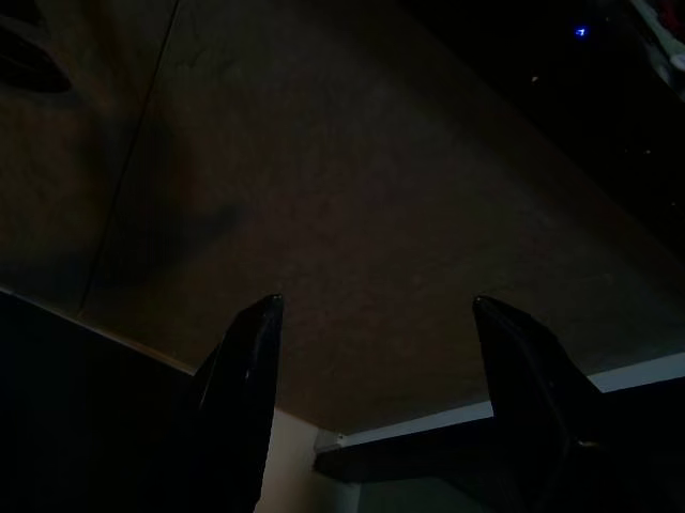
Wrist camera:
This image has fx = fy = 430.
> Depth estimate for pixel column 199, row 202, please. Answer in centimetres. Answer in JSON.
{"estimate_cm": 43.0}
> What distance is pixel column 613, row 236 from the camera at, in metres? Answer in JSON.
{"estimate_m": 0.350}
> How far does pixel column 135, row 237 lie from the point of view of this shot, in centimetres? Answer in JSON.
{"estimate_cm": 50.8}
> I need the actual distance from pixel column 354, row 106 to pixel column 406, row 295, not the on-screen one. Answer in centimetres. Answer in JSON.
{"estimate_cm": 22.9}
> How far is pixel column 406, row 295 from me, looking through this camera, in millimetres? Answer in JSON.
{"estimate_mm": 473}
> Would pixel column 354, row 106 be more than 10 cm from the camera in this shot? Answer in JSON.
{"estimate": true}
